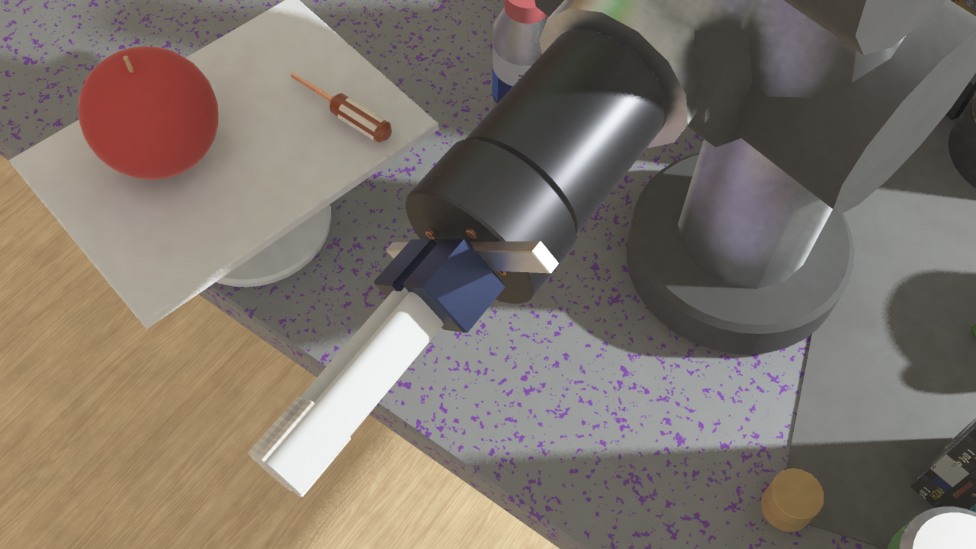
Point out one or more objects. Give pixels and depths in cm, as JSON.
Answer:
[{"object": "cylinder", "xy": [792, 499], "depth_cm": 53.8}]

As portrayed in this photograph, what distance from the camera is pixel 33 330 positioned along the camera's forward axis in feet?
5.31

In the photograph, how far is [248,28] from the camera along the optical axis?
2.089 ft

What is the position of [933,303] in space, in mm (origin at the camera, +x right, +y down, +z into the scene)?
(287, 18, 632)

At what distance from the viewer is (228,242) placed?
1.806 ft

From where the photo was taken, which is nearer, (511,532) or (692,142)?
(692,142)

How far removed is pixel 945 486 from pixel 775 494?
0.09 m

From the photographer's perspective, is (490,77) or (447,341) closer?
(447,341)

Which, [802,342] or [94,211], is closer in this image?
[94,211]

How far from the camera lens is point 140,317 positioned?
52.5 centimetres

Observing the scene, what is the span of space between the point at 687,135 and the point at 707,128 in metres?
0.26

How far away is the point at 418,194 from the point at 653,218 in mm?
257

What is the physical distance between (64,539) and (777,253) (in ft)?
4.08

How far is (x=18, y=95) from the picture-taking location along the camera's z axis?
72.0 cm

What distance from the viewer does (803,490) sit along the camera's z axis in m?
0.54

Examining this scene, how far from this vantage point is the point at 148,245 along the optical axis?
549 mm

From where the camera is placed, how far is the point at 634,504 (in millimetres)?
563

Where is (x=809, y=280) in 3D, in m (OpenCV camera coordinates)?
(0.196, 0.003, 0.599)
